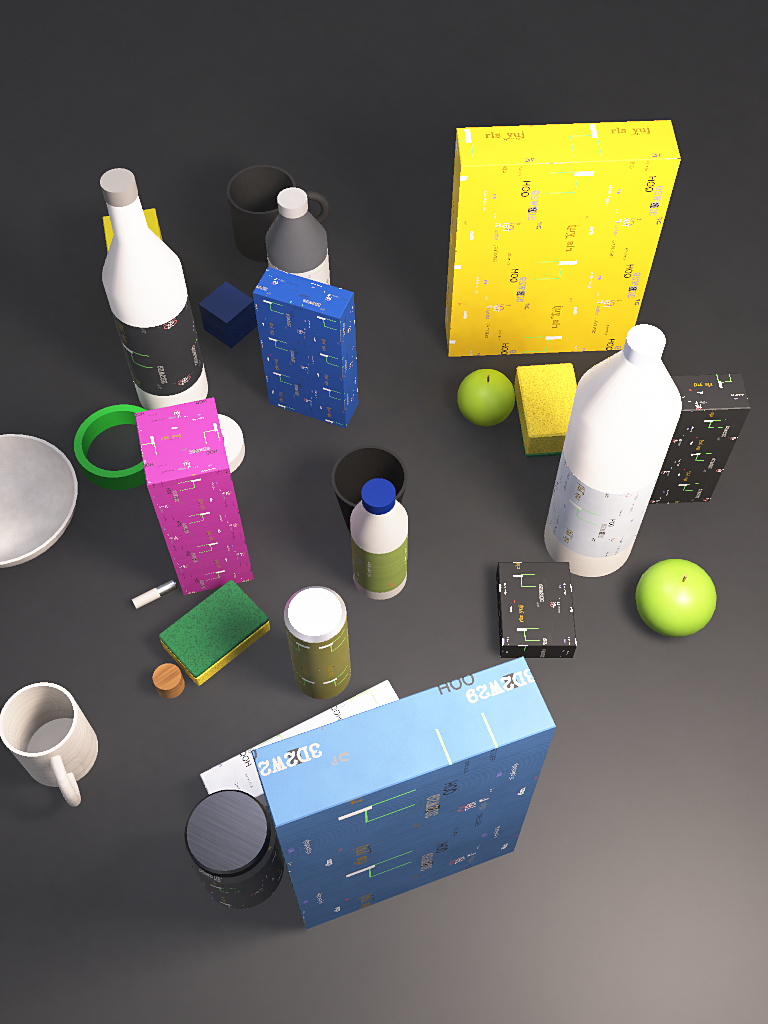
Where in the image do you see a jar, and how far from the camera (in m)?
[234,848], 0.892 m

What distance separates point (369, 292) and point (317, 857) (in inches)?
28.65

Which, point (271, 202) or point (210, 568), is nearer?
point (210, 568)

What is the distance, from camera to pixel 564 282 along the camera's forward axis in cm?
119.0

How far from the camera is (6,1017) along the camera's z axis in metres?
0.94

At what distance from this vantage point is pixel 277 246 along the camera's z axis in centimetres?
118.7

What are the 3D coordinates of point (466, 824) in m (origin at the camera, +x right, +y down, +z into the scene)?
(0.062, 0.235, 0.870)

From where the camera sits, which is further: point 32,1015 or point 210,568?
point 210,568

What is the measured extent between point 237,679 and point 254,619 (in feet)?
0.19

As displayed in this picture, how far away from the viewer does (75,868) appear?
3.274 ft

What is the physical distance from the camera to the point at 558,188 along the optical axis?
1079 mm

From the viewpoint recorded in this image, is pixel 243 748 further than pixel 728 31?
No

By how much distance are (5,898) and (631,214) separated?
842 mm

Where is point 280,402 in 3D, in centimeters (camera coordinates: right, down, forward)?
(-11.1, -11.8, 124.1)

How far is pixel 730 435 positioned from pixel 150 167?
79.9 centimetres

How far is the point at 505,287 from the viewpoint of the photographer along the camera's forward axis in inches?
46.92

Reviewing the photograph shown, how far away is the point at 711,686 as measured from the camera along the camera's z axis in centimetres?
108.1

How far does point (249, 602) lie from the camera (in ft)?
3.61
